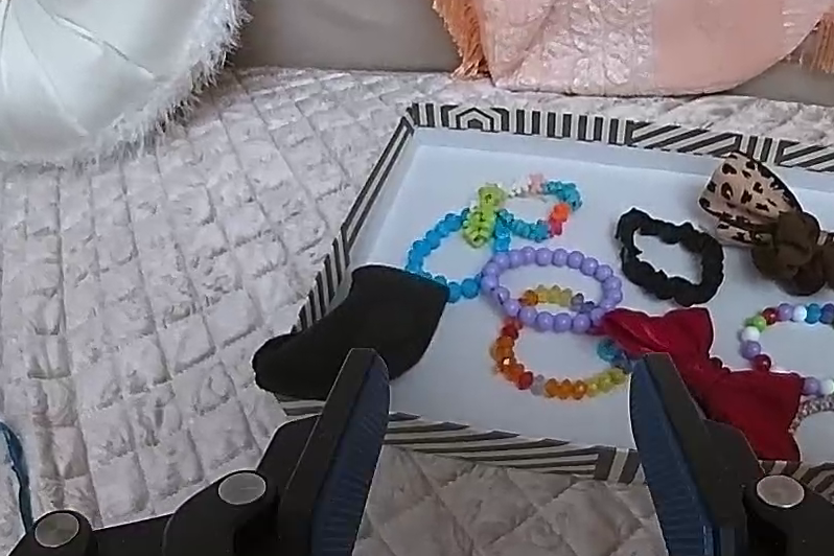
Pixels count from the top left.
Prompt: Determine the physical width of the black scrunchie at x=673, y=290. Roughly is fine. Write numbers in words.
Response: Six centimetres

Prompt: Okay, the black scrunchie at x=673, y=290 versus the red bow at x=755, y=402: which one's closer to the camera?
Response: The red bow

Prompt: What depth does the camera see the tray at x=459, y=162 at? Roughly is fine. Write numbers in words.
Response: Forty-three centimetres

